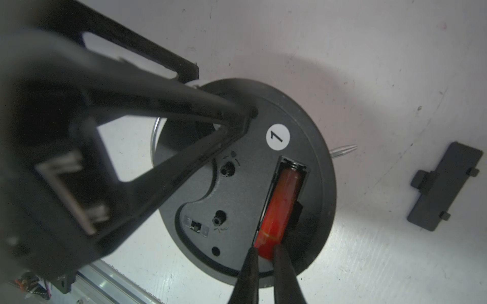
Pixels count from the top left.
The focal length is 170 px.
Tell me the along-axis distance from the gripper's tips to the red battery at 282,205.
1 centimeter
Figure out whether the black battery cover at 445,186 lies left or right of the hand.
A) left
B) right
B
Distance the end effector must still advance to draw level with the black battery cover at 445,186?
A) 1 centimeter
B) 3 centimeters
B
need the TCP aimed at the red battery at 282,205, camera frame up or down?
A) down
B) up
B
